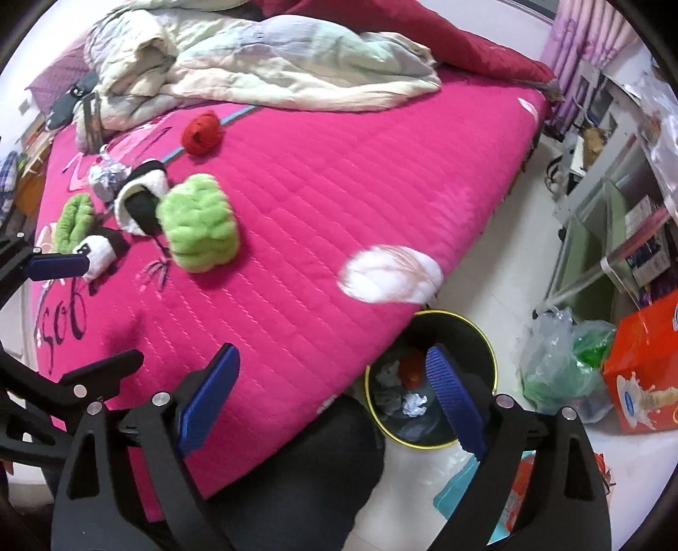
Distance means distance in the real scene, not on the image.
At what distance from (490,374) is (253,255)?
1.434 feet

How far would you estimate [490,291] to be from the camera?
2.285 ft

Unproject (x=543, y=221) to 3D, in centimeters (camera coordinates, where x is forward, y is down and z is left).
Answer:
(80.0, -23.7, -86.5)

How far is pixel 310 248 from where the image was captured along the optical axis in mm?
214

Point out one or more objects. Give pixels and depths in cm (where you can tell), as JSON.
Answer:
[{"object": "blurred white wad", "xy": [390, 276], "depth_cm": 21.6}, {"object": "shelf", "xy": [615, 221]}, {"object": "pink bed", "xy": [339, 178], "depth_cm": 24.2}, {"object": "orange box", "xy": [644, 381]}]

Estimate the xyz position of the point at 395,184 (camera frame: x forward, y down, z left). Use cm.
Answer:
(24.1, -9.3, -6.1)

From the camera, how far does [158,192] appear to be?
0.206 meters

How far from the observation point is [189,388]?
2.93 inches

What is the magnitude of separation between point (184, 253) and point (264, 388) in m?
0.116

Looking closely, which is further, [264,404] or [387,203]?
[387,203]

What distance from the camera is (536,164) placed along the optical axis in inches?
37.13

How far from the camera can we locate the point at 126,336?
0.177 m

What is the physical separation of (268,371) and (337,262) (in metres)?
0.102

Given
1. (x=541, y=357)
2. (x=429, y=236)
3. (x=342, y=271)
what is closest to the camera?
(x=342, y=271)

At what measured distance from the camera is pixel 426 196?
9.50 inches

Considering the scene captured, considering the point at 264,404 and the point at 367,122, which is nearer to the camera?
the point at 264,404

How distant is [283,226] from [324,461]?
0.789 feet

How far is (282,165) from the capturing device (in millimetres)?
251
